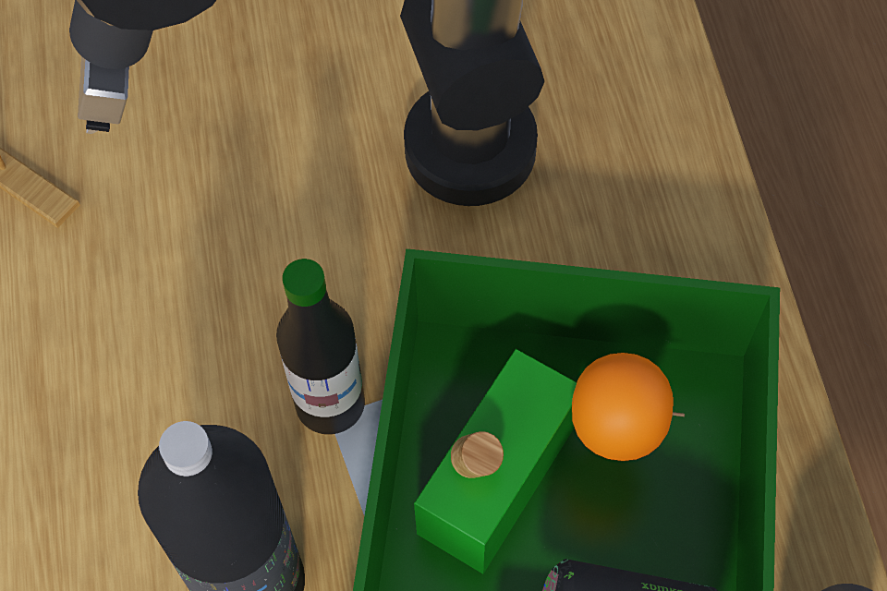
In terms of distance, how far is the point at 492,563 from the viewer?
114.9 cm

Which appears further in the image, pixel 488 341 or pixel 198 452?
pixel 488 341

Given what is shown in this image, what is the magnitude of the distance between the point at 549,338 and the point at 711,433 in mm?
161

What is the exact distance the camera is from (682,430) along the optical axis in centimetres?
119.9

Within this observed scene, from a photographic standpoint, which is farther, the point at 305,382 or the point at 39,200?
the point at 39,200

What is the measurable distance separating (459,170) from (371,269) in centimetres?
11.9

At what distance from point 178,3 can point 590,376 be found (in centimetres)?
41.9

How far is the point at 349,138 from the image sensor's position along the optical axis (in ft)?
4.390

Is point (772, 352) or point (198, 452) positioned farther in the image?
point (772, 352)

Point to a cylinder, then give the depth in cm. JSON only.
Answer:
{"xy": [477, 454], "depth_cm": 107.0}

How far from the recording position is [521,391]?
1130 mm

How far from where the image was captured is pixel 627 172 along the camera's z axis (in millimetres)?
1318

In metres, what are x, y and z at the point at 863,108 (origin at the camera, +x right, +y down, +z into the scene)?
(0.683, -0.304, 2.311)

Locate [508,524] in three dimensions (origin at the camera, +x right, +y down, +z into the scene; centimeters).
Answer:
(5.2, 18.4, 113.5)

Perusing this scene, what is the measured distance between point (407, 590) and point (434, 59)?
429 millimetres

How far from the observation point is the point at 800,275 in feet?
7.133

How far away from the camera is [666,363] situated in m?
1.227

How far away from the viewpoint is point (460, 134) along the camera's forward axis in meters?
1.242
